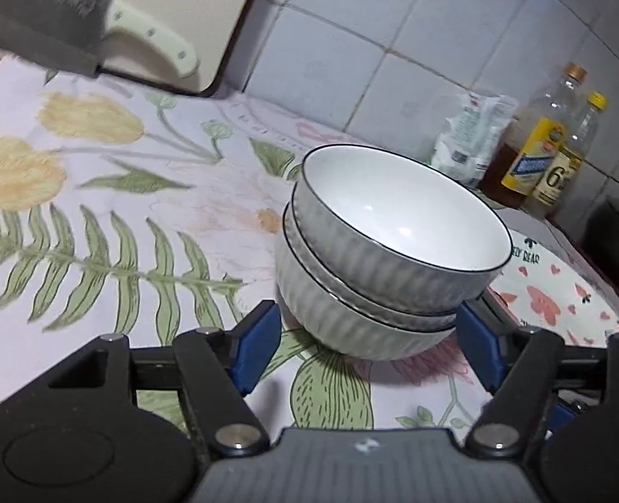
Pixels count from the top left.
The spot at pixel column 284, row 17 lies at roughly 18.3in from the camera.
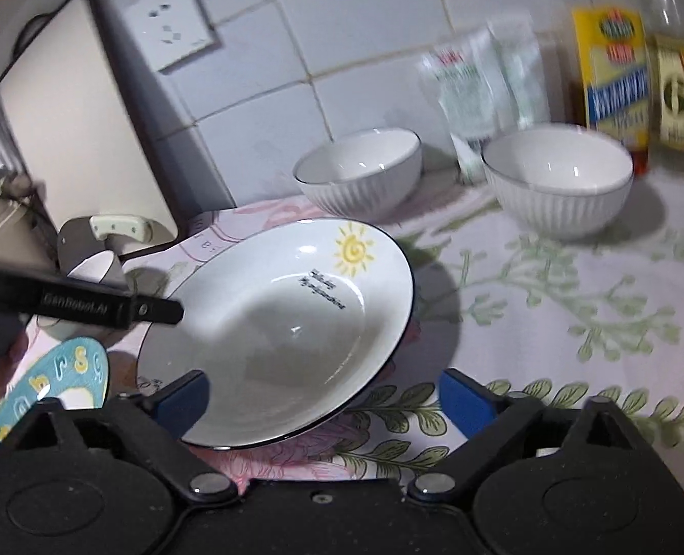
The spot at pixel column 632, row 158 lies at roughly 10.5in from the camera.
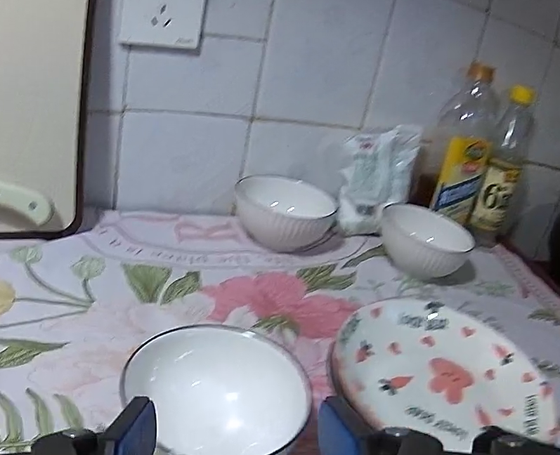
The spot at pixel column 283, row 90 lies at roughly 24.0in from the camera.
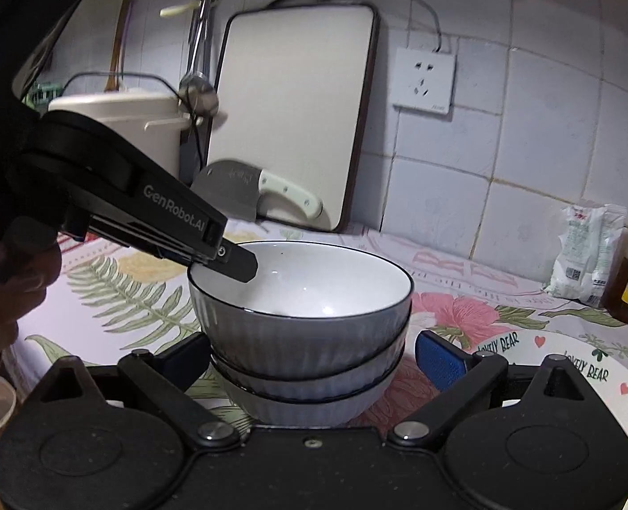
The spot at pixel column 296, row 400 lies at roughly 5.3in from the camera.
